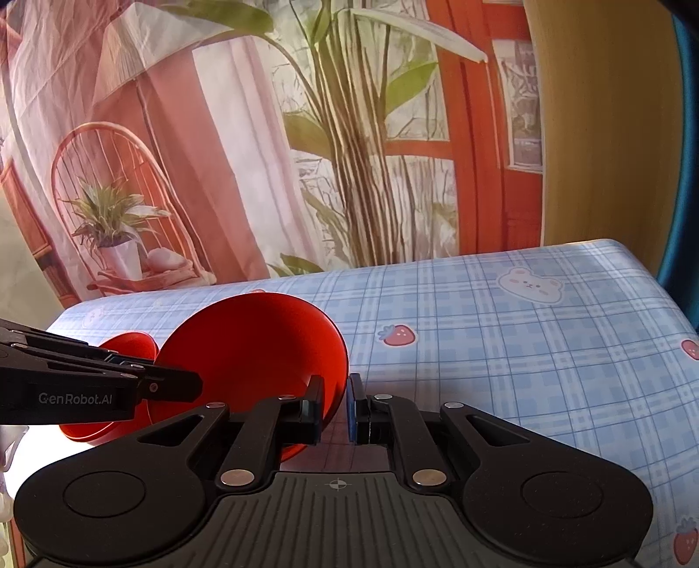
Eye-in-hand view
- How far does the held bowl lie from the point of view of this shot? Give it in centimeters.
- 20.3 cm.
